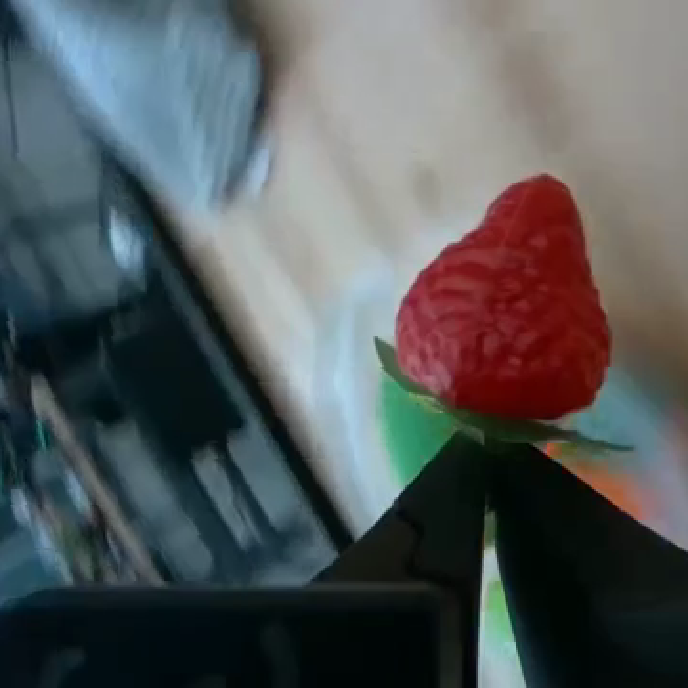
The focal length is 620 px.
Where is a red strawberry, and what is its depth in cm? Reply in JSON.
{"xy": [503, 335], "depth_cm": 9.0}
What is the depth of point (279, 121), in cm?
33.0
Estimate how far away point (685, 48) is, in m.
0.171
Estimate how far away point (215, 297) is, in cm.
50.3
